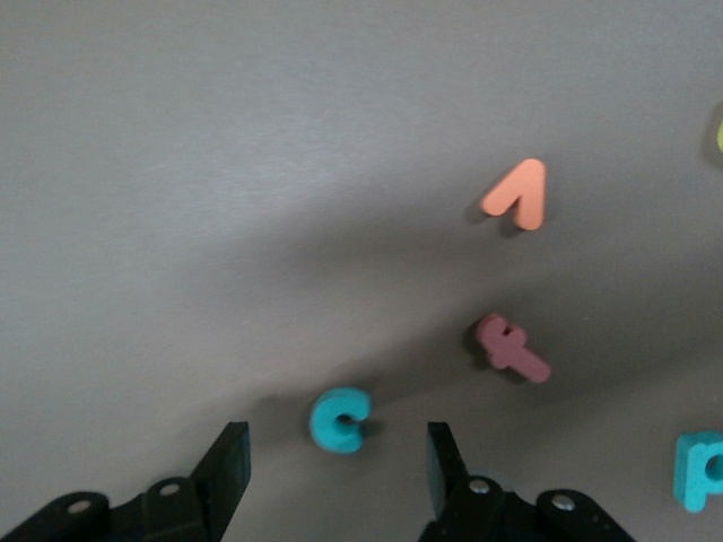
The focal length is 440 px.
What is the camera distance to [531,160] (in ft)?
0.532

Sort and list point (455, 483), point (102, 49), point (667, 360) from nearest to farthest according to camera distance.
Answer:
point (455, 483) < point (102, 49) < point (667, 360)

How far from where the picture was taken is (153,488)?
0.113m

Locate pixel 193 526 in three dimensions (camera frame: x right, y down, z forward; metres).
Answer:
(-0.036, 0.052, 0.090)

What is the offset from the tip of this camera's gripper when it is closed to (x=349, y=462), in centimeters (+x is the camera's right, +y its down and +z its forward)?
(0.4, 1.7, 2.2)

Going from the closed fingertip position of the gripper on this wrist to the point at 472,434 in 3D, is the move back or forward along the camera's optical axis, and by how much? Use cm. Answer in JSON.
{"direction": "forward", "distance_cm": 2.0}

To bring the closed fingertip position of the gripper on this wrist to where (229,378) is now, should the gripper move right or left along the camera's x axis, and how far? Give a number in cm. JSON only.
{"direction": "left", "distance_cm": 4.5}

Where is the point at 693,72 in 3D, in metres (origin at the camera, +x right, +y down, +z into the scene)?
(0.122, -0.075, 0.161)

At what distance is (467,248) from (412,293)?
2.7cm

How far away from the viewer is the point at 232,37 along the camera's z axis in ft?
0.518

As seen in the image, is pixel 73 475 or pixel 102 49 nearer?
pixel 102 49

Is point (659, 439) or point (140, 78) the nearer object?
point (140, 78)

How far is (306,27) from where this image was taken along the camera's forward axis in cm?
15.8

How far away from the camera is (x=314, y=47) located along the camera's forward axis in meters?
0.159

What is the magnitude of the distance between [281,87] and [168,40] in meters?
0.044

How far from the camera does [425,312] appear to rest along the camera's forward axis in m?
0.176

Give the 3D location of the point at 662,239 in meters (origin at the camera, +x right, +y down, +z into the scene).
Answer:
(0.117, -0.014, 0.171)

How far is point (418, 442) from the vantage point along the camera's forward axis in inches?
7.28

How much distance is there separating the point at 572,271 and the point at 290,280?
11.2cm

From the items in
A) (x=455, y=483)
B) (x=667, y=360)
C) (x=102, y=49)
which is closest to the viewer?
(x=455, y=483)

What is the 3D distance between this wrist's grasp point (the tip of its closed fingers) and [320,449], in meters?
0.025

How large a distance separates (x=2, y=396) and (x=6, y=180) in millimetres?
88

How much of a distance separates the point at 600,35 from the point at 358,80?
9.0 cm

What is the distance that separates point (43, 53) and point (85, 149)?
0.117 ft

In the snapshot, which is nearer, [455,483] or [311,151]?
[455,483]

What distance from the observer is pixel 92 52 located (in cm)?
15.8

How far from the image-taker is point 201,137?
16.4 centimetres
